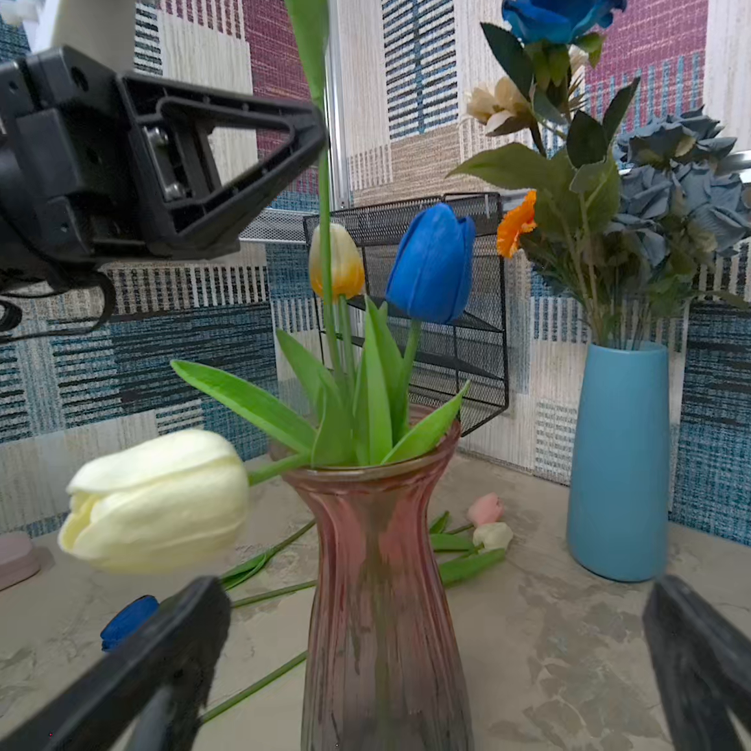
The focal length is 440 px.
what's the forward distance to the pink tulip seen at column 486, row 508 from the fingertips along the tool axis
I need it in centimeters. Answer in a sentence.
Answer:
Along the tool axis, the pink tulip seen at column 486, row 508 sits beyond the tool tip by 32.0 centimeters.
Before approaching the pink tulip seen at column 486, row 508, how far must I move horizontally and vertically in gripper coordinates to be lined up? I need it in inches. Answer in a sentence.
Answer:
Aligning the claw with the pink tulip seen at column 486, row 508 in the gripper's own frame takes 2.5 inches to the right and 11.5 inches down.
